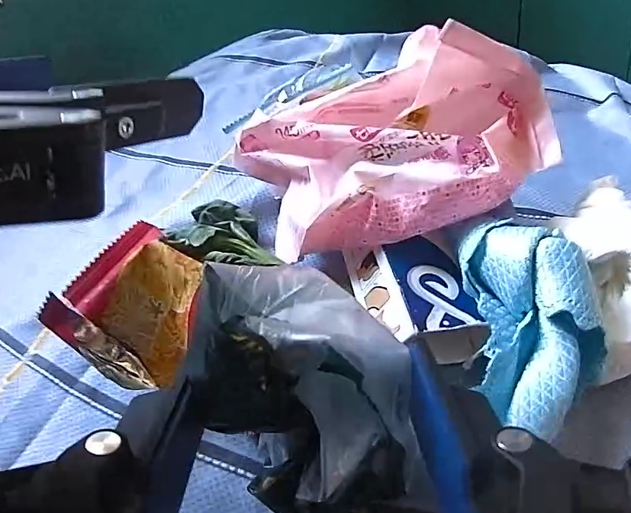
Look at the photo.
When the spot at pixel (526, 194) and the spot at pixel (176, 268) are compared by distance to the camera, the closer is the spot at pixel (176, 268).
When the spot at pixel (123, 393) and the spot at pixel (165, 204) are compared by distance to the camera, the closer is the spot at pixel (123, 393).
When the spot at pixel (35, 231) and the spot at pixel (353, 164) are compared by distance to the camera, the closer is the spot at pixel (353, 164).
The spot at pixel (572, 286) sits 0.137 metres from the camera.
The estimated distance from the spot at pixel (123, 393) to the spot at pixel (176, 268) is 0.057 metres.
